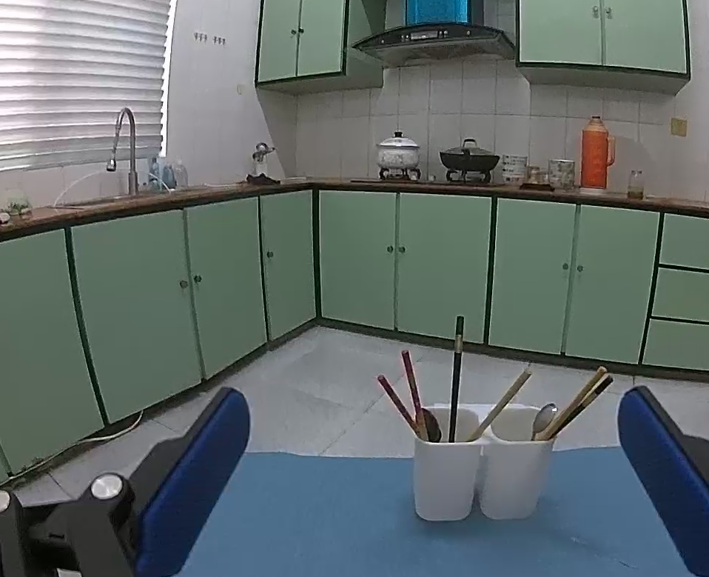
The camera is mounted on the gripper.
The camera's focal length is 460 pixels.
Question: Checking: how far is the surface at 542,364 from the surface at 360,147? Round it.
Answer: 1.7 metres

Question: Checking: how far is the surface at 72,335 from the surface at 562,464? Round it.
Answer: 1.4 metres

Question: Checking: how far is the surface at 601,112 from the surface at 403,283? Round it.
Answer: 1.4 metres

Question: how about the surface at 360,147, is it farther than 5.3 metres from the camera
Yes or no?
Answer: no

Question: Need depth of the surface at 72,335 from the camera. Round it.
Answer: 1.2 metres

